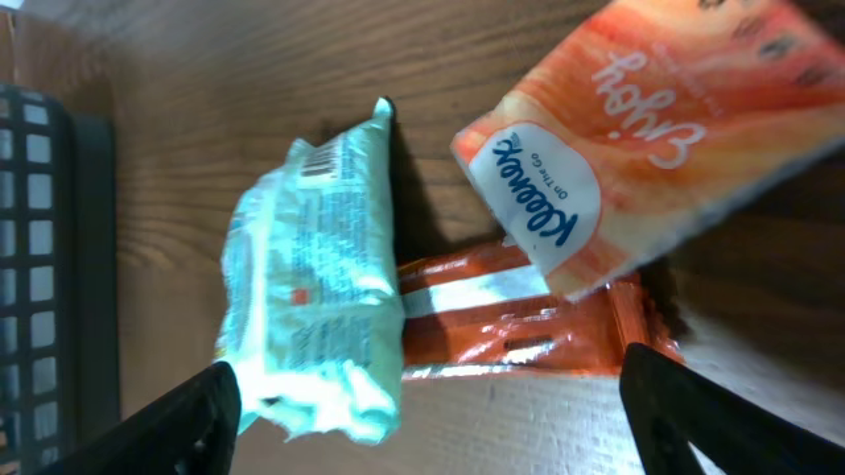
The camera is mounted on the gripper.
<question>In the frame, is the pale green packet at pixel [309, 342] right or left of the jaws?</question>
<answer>Left.</answer>
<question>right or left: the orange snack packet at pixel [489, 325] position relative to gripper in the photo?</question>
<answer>Right.</answer>
